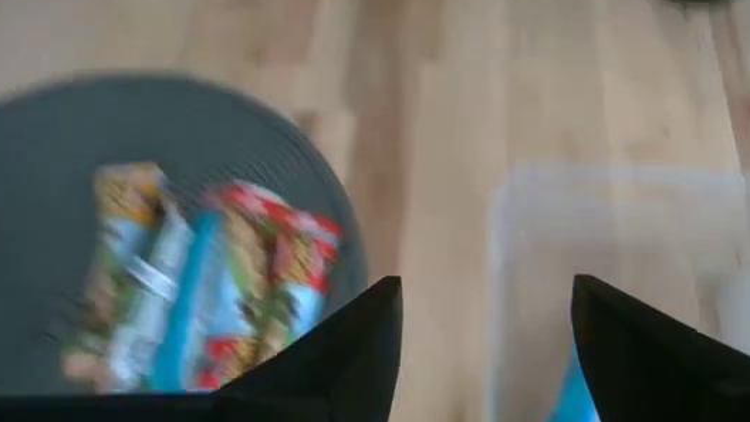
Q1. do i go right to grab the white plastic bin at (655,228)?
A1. Yes

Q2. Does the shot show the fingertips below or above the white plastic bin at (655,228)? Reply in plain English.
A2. The fingertips appear below the white plastic bin at (655,228) in the shot.

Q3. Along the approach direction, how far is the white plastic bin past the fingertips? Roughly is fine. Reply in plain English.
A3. About 7 inches along the axis.

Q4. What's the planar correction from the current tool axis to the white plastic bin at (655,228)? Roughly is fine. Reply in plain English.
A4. Shift 5 inches right and 2 inches down.

